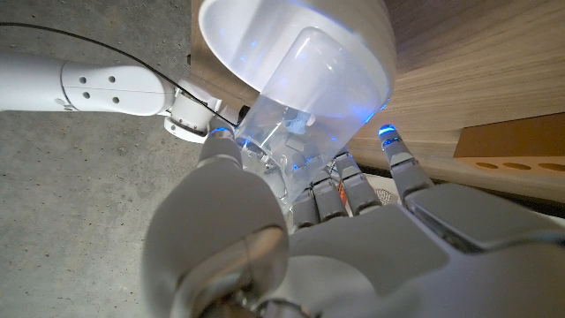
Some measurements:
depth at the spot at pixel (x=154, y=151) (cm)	67.7
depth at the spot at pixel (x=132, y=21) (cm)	59.8
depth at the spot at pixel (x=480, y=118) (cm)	22.4
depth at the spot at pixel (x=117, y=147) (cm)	63.2
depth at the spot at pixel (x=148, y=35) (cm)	62.0
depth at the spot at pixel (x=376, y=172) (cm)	76.3
